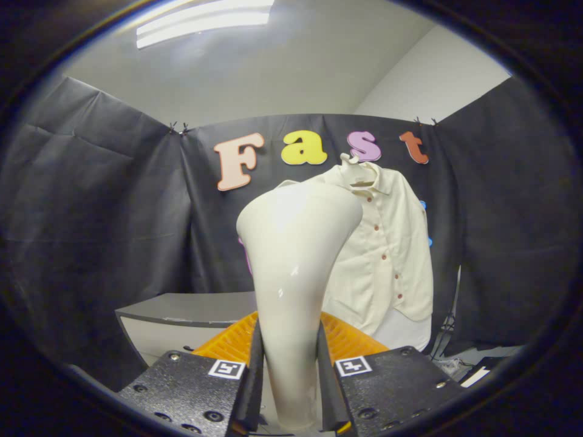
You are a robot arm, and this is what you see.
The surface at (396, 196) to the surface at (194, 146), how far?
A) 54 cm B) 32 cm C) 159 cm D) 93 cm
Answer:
D)
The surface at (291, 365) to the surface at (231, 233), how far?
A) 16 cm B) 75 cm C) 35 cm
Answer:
B)
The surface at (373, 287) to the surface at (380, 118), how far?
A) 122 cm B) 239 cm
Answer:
A)
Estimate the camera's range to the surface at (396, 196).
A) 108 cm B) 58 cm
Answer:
B)
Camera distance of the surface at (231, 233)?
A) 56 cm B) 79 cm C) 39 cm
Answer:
B)
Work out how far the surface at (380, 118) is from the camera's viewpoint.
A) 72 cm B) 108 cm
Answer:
B)
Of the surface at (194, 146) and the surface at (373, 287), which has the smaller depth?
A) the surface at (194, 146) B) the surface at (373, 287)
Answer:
B)
